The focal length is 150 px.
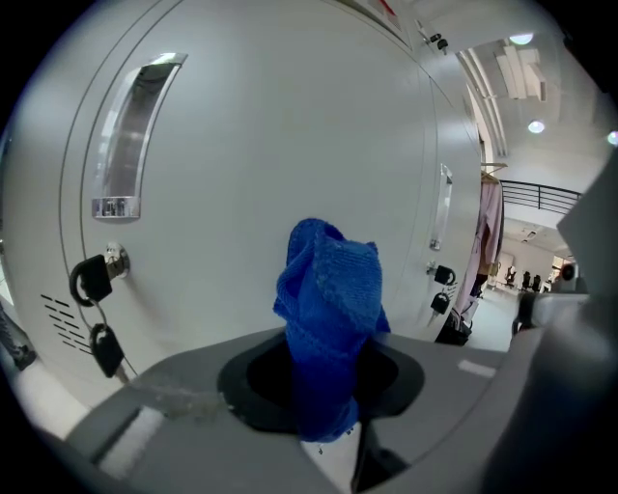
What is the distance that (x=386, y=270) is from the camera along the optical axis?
0.409 feet

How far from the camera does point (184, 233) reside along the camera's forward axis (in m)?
0.06

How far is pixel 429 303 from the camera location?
0.20 m

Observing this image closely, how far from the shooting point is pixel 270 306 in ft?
0.30

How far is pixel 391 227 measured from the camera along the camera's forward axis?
0.11m

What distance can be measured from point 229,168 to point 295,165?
0.117 ft

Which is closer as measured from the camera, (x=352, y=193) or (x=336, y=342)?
(x=336, y=342)

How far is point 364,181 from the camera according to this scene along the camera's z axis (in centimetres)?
9.3

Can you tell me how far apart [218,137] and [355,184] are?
0.283ft

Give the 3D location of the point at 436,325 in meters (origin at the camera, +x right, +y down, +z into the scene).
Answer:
(0.308, 0.187, 0.269)

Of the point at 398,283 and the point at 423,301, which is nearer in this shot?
the point at 398,283

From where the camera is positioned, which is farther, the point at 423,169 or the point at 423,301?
the point at 423,301

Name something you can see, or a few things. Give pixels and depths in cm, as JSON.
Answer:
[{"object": "grey locker door", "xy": [251, 154], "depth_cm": 6.5}]

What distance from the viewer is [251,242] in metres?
0.08

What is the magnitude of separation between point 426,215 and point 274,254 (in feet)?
0.52

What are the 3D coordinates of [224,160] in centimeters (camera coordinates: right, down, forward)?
(-4.4, -4.6, 6.1)

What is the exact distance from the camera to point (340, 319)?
2.75 inches

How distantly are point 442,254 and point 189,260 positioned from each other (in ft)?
0.92
